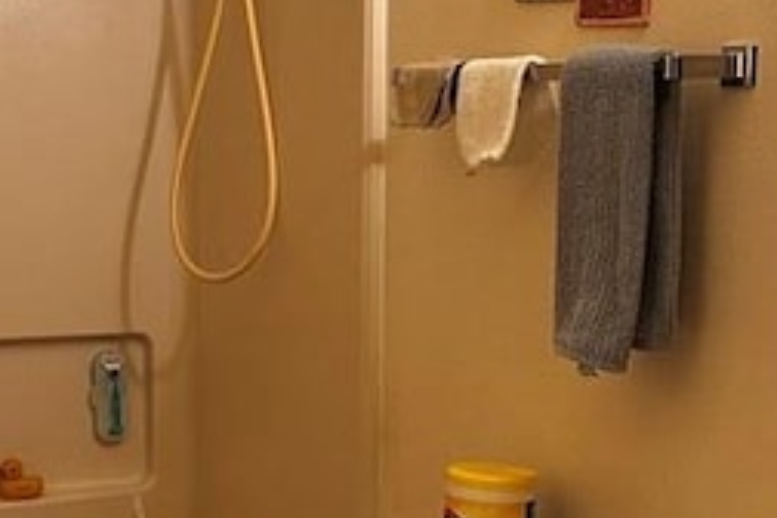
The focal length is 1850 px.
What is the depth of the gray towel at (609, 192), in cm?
189.0
